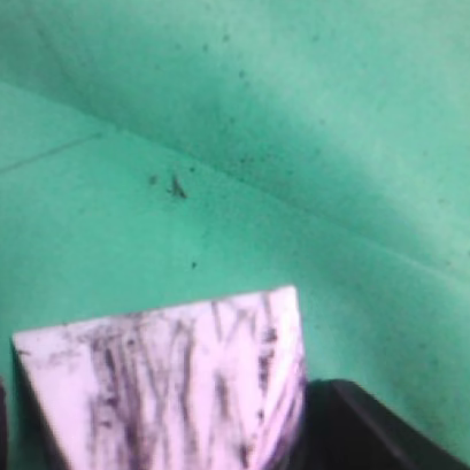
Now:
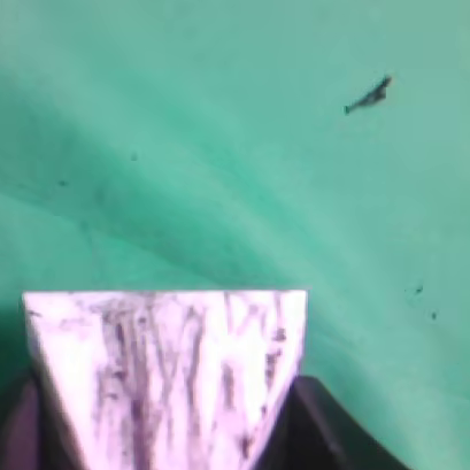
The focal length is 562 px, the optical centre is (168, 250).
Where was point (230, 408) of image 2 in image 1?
moved
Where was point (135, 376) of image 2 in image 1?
moved
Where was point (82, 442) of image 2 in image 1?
moved
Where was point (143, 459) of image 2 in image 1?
moved
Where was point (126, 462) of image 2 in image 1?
moved
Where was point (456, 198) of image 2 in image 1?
out of view
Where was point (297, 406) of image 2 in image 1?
on the gripper
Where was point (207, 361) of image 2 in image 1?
moved
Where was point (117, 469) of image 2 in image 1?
moved
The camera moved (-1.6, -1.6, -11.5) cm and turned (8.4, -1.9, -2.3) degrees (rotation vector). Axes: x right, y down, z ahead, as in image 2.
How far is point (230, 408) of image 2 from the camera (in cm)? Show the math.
Match in image 1: it moved, so can't triangulate
Depth by eye: about 11.0 cm
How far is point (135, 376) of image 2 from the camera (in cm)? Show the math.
Match in image 1: it moved, so can't triangulate
Depth by eye: about 10.9 cm
